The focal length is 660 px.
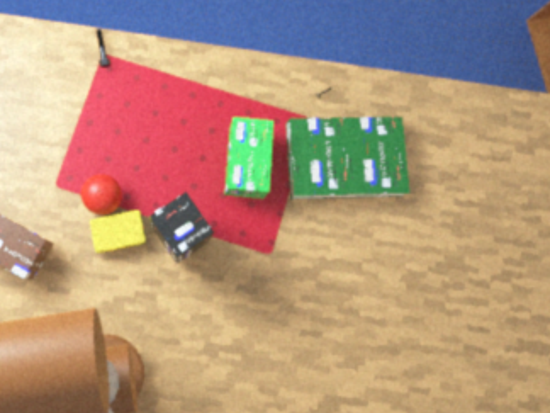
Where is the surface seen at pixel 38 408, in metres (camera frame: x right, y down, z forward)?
(-0.207, 0.177, 0.568)

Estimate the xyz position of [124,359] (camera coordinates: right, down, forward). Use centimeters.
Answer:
(-21.3, 21.7, 93.2)

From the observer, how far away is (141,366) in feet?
3.54

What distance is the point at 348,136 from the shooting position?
1.18m

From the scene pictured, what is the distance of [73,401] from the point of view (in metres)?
0.57

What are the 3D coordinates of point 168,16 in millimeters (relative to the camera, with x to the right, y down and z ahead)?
(-311, -561, 1900)

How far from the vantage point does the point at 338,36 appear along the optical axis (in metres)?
1.97

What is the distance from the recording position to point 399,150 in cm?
119.3

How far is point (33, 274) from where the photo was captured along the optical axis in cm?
107.8

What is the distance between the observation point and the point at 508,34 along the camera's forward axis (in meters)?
2.05

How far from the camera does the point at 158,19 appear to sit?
1894 millimetres

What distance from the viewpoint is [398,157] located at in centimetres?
119.1
